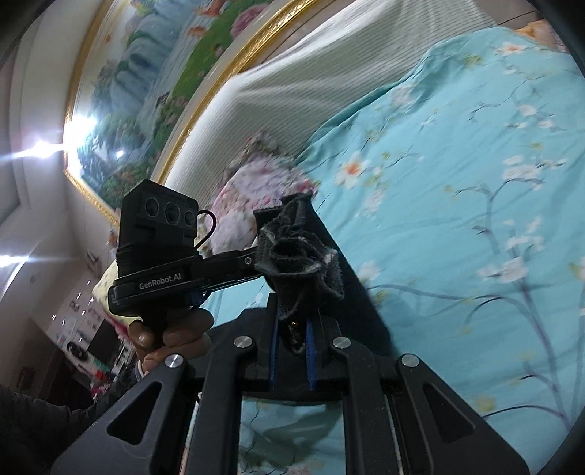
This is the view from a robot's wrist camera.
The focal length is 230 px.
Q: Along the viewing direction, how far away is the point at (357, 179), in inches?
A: 17.7
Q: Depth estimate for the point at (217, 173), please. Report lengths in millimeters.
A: 708
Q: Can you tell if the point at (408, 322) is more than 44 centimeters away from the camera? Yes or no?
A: no
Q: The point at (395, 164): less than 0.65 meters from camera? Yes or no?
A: yes
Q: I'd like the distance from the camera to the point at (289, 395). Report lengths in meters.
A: 0.224
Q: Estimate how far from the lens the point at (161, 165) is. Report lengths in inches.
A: 38.5
